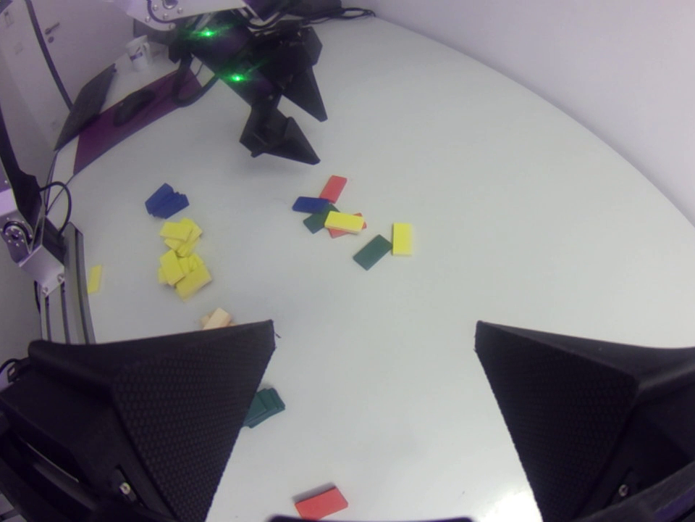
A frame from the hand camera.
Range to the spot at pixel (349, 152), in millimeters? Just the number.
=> 458
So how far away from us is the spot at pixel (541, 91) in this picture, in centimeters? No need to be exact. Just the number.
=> 54
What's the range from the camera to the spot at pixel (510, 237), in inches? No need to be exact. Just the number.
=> 14
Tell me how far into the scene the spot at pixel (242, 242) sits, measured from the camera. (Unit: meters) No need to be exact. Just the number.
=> 0.39
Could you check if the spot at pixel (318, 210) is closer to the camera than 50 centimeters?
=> yes
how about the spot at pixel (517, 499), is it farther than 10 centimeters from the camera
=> yes
